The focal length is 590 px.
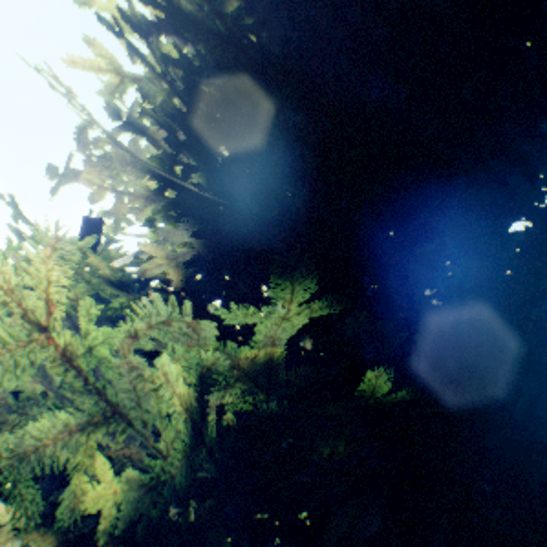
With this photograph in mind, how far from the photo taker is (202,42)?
3.39 metres

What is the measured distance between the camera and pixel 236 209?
2967 millimetres

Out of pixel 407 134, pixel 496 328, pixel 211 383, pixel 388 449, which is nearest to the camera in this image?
pixel 211 383

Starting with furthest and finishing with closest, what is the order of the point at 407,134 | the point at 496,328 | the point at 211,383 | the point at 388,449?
the point at 407,134 > the point at 388,449 > the point at 496,328 > the point at 211,383

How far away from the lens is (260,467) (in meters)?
1.88

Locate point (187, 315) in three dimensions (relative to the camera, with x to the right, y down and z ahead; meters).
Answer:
(-0.23, 0.11, 1.69)

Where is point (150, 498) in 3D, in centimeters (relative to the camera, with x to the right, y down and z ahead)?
(-36, 68, 193)

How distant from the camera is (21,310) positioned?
147 cm

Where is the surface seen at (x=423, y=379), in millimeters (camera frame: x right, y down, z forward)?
(705, 480, 2704)

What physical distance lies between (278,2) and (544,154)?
1.51m

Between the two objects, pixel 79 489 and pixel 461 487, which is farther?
pixel 461 487

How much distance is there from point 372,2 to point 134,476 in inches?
90.1

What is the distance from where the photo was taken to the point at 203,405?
5.02ft

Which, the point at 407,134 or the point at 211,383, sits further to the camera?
the point at 407,134

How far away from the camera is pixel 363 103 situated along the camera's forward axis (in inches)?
113

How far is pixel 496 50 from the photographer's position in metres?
2.78

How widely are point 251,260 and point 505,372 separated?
1592 mm

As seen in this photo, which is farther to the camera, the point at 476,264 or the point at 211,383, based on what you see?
the point at 476,264

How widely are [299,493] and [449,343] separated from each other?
0.81 m

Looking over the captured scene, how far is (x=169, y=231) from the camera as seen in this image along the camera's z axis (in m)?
3.41

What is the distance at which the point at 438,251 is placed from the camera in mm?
3808

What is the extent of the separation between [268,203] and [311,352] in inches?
38.2

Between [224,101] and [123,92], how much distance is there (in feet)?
2.33
